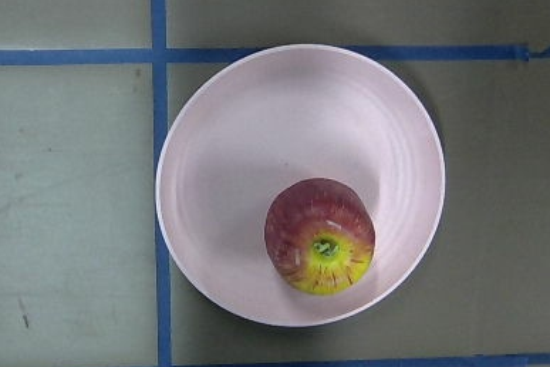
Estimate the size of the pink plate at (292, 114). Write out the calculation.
Physical size ~ 19.9 cm
Edges: (157, 184), (444, 184)
Apparent size = 444 - 157 = 287 px
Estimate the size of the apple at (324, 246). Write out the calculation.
Physical size ~ 7.3 cm
Edges: (294, 186), (345, 287)
Apparent size = sqrt((345 - 294)**2 + (287 - 186)**2) = 113 px
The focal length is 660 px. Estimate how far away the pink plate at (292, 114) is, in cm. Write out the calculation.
Depth = focal length * physical size / apparent size = 660 * 19.9 / 287 = 45.8 cm
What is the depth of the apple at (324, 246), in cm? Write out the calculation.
Depth = focal length * physical size / apparent size = 660 * 7.3 / 113 = 42.6 cm
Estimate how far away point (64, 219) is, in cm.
47.6
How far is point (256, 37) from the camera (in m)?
0.455
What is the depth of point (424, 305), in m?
0.503
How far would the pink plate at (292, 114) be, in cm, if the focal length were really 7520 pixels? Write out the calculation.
Depth = focal length * physical size / apparent size = 7520 * 19.9 / 287 = 521.4 cm
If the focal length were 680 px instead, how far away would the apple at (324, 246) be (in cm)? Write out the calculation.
Depth = focal length * physical size / apparent size = 680 * 7.3 / 113 = 43.9 cm
